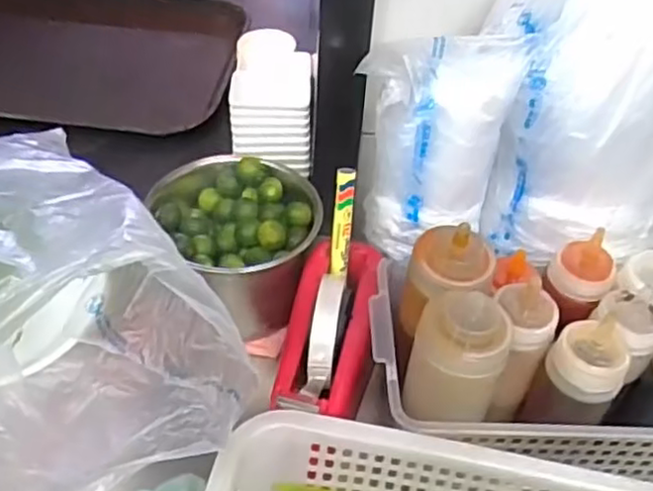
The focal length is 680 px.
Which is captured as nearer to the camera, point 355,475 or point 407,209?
point 355,475

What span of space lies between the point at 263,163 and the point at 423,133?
175 millimetres

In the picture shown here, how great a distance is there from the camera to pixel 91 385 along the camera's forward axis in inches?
16.32

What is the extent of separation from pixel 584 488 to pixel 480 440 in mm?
74

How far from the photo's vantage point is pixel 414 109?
52.6 cm

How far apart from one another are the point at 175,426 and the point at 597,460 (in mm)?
316

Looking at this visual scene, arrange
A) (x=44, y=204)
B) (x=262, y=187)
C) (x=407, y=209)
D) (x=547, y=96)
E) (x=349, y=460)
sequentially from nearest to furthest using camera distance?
(x=44, y=204), (x=349, y=460), (x=547, y=96), (x=407, y=209), (x=262, y=187)

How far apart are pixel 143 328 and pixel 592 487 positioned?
0.302m

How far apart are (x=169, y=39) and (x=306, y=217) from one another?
1.428 feet

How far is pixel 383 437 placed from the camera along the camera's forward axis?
456 mm

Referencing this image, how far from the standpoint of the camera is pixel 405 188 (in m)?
0.562

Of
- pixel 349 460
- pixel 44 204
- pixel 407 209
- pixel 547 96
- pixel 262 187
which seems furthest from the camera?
pixel 262 187

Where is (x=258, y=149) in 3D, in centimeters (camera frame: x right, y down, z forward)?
(-7.0, -9.8, 70.2)

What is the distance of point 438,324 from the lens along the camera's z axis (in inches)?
18.00

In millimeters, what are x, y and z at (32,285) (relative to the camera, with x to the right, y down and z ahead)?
(-115, 16, 266)

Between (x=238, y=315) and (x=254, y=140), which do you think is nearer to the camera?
(x=238, y=315)

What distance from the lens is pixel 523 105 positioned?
0.522 metres

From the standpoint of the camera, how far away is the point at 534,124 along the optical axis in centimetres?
52.8

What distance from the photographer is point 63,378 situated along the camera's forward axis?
414 mm

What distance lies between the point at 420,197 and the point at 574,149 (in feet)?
0.403

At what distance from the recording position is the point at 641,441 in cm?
49.8

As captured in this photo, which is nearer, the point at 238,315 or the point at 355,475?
the point at 355,475

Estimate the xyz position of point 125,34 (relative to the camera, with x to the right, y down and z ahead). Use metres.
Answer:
(-0.268, -0.281, 0.908)
